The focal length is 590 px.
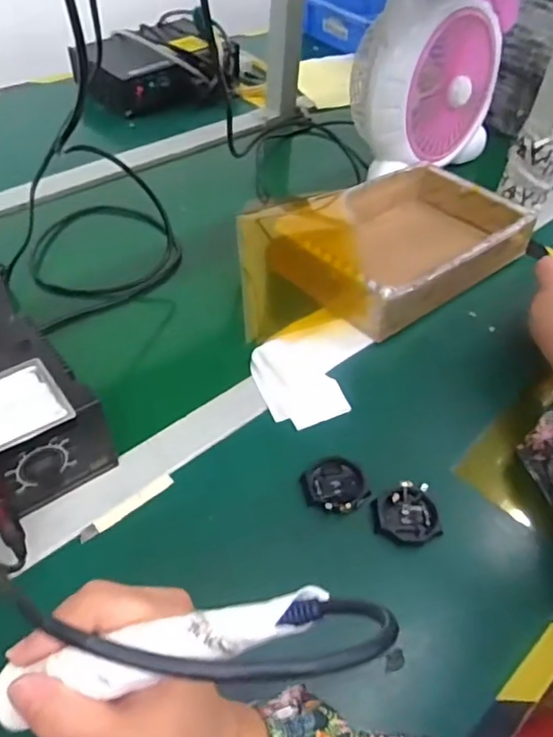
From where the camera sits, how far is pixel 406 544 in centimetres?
47.1

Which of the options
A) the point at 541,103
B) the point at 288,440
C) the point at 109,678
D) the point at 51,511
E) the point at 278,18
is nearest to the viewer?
the point at 109,678

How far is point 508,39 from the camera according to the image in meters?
0.977

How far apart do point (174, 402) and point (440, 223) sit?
0.442 metres

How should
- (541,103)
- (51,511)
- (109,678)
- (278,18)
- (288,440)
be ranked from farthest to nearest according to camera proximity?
(278,18) > (541,103) > (288,440) > (51,511) > (109,678)

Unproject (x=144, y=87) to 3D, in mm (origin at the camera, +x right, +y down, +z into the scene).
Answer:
(-211, -448, 936)

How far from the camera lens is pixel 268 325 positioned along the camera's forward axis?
2.500 feet

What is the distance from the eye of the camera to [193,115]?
99.1 cm

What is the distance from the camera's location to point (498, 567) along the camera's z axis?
470 millimetres

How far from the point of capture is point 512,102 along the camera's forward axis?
3.324ft

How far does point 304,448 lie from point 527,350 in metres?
0.287

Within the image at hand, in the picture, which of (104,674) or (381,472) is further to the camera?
(381,472)

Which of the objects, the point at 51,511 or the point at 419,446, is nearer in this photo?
the point at 51,511

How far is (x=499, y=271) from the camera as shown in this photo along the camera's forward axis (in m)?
0.717

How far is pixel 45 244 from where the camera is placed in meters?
0.718

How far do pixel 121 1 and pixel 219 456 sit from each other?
0.893 m

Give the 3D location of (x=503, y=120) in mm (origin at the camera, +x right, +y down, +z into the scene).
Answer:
(400, -436, 1035)

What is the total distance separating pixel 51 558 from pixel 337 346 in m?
0.333

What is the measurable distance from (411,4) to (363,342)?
0.435 meters

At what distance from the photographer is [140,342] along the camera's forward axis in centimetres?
76.8

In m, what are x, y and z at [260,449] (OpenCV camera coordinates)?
(-0.014, 0.072, 0.526)

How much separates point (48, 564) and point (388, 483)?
27.7 cm

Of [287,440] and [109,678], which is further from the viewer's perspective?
[287,440]
